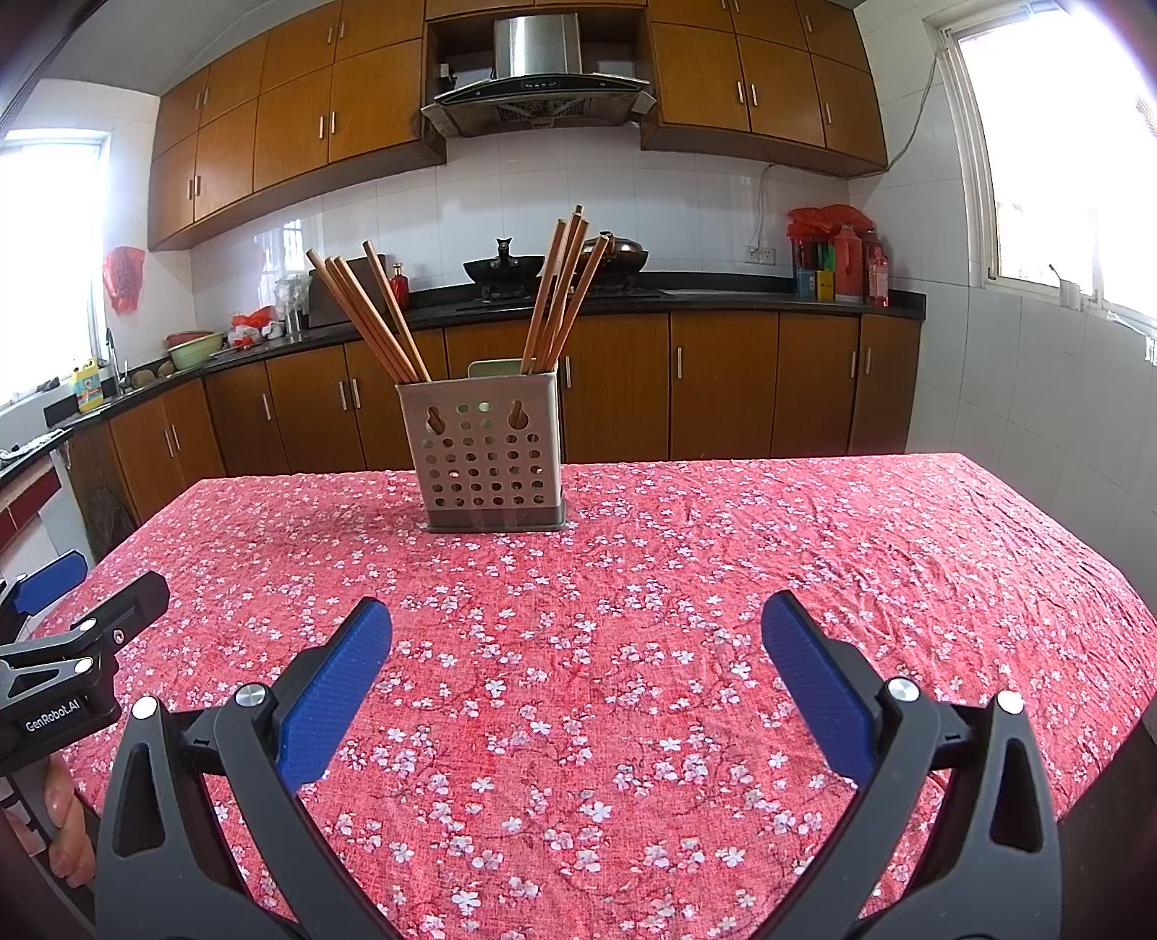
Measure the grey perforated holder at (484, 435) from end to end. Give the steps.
Real size: about 15.5 cm
Edges: (475, 362), (487, 530)
Size in the image = sqrt((487 - 475)^2 + (530 - 362)^2) = 168 px
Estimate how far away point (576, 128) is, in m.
1.593
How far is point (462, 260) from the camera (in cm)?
181.4
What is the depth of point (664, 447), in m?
1.617
